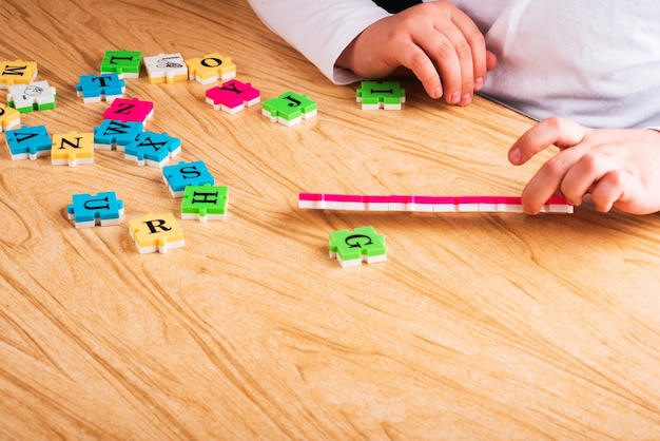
**Question:** Give me the depth of the alphabet puzzle piece near 357,246. [cm] Number only.
**Answer:** 72.5

**Question:** What depth would a depth sensor at the camera report for the pink and white striped strip near 425,204? [cm] Number only.
**Answer:** 76.4

**Question:** Give the depth of the spot at 304,151 relative to the camera. [cm] Number only.
**Answer:** 82.2

**Question:** Is the spot at 226,171 nearer than 100 centimeters to the camera or not? Write 1 for yes and 0 for no.
**Answer:** 1

**Question:** Give me the range from the camera to the pink puzzle piece near 232,96. [cm] Number only.
**Answer:** 86.5

**Question:** what is distance of the spot at 357,27 to the camera
[cm] Number only.
**Answer:** 92.3

**Question:** Tell me the distance from the viewpoint to the spot at 562,106. [cm] Number only.
**Answer:** 89.2

**Question:** For the log: distance between the pink puzzle piece near 232,96 and the alphabet puzzle piece near 357,246? [cm] Number only.
**Answer:** 18.5

